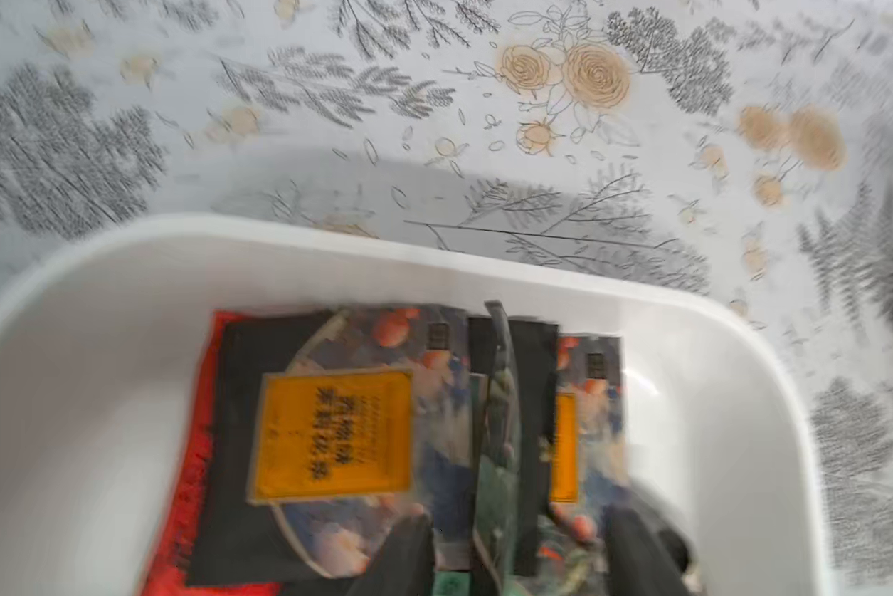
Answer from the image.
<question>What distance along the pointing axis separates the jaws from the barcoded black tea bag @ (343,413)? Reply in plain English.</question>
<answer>Close to 2.2in.</answer>
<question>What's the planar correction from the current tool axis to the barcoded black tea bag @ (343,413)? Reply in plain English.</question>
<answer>It's 2.1in to the left and 0.9in down in the gripper's frame.</answer>
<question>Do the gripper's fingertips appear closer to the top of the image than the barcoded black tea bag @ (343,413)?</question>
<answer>No.</answer>
